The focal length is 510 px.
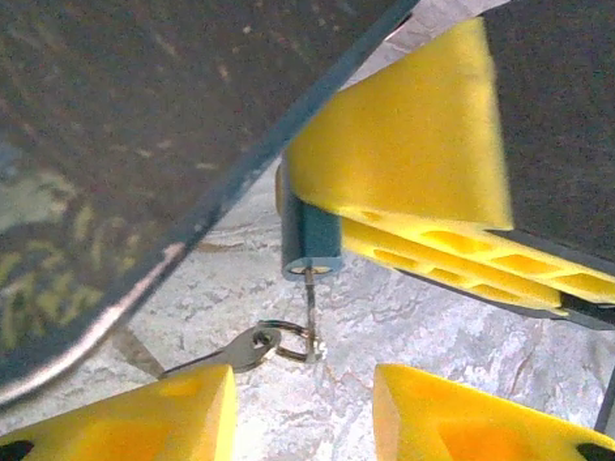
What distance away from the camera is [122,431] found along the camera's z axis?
7.3 centimetres

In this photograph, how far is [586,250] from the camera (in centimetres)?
7.3

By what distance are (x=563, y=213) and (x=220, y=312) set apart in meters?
0.086

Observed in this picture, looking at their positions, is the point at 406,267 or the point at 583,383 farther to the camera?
the point at 583,383

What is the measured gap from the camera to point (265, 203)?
15.1 cm

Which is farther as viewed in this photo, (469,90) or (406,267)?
(406,267)

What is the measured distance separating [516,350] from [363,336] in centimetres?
10.7

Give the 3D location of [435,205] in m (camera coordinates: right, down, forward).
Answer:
(0.019, -0.004, 0.077)

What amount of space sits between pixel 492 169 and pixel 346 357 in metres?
0.100

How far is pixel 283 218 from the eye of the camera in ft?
0.315

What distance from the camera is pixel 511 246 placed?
0.079 m

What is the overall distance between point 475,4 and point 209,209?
315mm

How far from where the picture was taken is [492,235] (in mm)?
77

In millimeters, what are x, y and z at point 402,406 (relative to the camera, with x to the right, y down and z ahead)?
(14, 25, 75)

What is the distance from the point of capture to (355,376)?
0.162 metres

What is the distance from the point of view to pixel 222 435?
84 millimetres

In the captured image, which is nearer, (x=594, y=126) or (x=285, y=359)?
(x=594, y=126)

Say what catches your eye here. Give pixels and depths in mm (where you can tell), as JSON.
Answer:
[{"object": "ring", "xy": [297, 341]}, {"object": "thin key", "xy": [311, 303]}, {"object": "starry-print case", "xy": [69, 82], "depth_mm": 36}]
